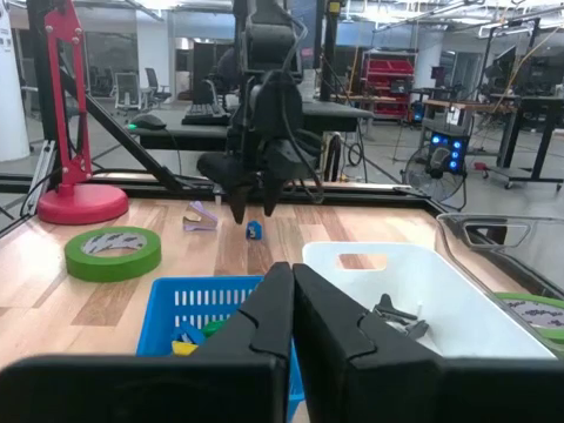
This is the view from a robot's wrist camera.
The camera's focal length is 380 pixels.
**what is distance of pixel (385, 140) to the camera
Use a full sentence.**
From where the picture was taken, pixel (385, 140) is about 414.1 centimetres away.

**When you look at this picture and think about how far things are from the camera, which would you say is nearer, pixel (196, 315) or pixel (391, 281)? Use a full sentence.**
For pixel (196, 315) versus pixel (391, 281), closer to the camera is pixel (196, 315).

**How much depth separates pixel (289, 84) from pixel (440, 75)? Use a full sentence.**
From the viewpoint, pixel (440, 75) is farther than pixel (289, 84) by approximately 366.6 centimetres.

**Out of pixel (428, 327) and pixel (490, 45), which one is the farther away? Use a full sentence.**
Comparing pixel (428, 327) with pixel (490, 45), the object at greater depth is pixel (490, 45).

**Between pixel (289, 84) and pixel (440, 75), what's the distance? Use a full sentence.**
The actual distance between pixel (289, 84) and pixel (440, 75) is close to 421.7 centimetres.

